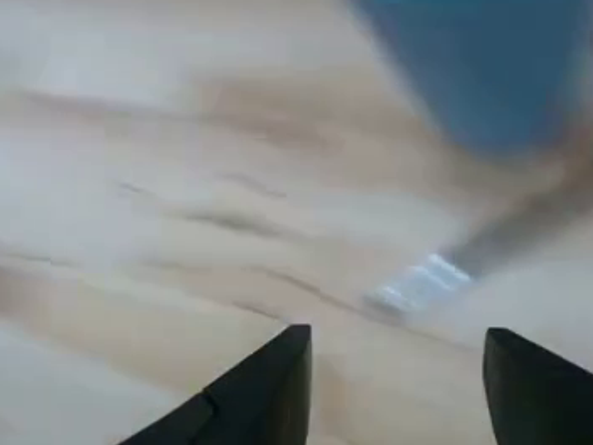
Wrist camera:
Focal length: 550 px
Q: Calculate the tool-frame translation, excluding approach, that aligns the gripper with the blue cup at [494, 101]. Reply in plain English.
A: The sideways and vertical offset from the gripper's axis to the blue cup at [494, 101] is 36 millimeters to the right and 40 millimeters up.
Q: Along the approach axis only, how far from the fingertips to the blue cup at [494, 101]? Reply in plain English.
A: The along-axis distance from the fingertips to the blue cup at [494, 101] works out to 84 millimeters.
